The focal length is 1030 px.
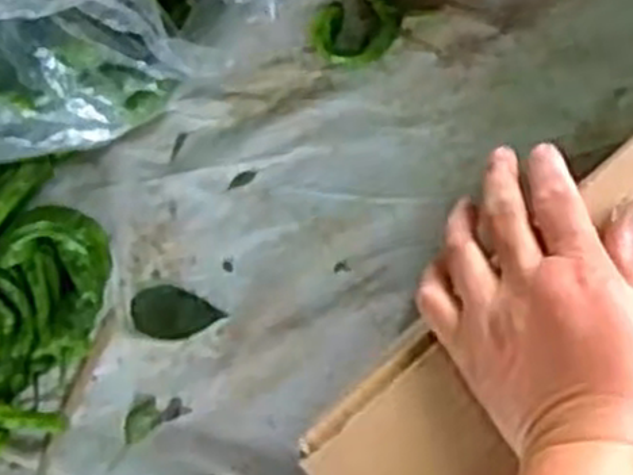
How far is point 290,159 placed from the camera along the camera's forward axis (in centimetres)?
106.5

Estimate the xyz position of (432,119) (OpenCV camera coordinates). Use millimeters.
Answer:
(117, -119, 1033)

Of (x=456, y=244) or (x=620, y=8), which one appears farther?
(x=620, y=8)

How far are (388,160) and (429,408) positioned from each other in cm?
57.3

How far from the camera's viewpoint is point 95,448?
110.5 cm

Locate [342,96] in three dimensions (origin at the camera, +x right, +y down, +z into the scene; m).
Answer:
(0.027, -0.144, 1.046)

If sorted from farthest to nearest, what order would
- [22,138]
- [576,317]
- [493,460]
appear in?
[22,138]
[493,460]
[576,317]

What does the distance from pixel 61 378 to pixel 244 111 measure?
0.325m

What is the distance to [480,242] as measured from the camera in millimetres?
479

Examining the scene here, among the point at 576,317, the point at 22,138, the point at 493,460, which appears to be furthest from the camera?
the point at 22,138

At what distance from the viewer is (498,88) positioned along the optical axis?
1.025 m

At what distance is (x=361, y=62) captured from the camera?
3.402 feet

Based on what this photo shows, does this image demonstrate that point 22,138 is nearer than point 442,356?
No

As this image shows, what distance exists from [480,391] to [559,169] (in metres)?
0.107

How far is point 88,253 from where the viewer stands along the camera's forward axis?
1046 millimetres

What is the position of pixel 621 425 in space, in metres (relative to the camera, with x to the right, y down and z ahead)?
(0.127, 0.078, 0.428)

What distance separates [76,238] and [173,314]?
126 mm

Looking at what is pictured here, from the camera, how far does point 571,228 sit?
448 mm

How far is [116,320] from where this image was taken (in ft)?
3.566

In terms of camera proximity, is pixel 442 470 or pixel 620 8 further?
pixel 620 8

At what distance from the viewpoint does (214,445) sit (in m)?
1.083

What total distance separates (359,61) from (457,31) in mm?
105

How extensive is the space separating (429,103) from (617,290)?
0.633 m
